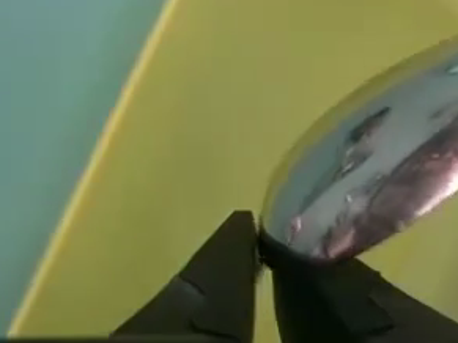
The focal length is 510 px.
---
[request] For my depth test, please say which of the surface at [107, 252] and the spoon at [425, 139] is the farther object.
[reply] the surface at [107, 252]
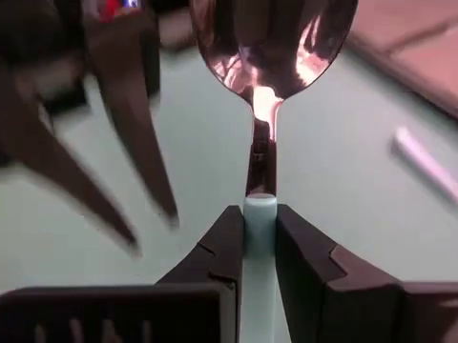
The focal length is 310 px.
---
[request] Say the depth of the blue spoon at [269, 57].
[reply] 11.1 centimeters from the camera.
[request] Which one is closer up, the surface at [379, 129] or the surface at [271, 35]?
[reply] The nearer one is the surface at [271, 35].
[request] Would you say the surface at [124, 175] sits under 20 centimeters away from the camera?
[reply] Nope
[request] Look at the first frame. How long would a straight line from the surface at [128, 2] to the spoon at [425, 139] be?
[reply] Around 15.9 centimeters, point to point.
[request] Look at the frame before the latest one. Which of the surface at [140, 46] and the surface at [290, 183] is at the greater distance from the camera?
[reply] That's the surface at [140, 46].
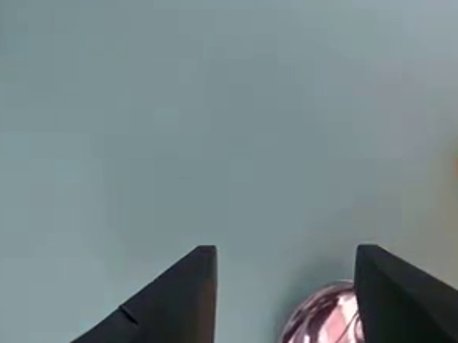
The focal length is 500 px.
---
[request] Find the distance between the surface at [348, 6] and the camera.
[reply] It's 23.2 centimeters away.
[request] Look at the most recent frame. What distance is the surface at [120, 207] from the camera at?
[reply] The surface at [120, 207] sits about 23.1 centimeters away.
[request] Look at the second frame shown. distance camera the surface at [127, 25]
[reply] 11.7 centimeters, roughly.
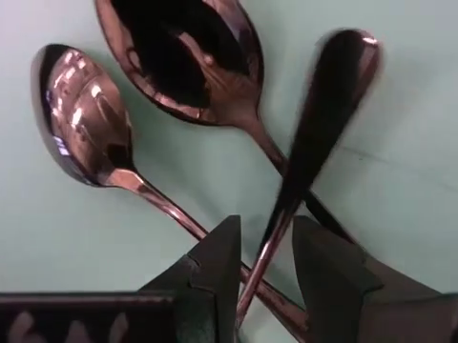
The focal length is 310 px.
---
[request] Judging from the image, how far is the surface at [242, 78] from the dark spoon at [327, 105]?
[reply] Estimated: 2.5 centimeters.
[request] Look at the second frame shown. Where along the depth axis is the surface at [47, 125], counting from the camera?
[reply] Roughly 10.7 centimeters.
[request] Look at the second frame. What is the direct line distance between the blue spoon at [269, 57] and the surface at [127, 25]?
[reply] Best guess: 5.5 centimeters.
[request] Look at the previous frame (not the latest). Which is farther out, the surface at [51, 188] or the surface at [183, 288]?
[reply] Probably the surface at [51, 188].
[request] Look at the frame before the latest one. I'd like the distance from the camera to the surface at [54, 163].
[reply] That's 22.9 centimeters.
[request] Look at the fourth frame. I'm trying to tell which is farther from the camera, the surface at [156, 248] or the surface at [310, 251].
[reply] It would be the surface at [156, 248].
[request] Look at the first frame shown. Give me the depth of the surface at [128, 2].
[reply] Depth: 20.2 centimeters.
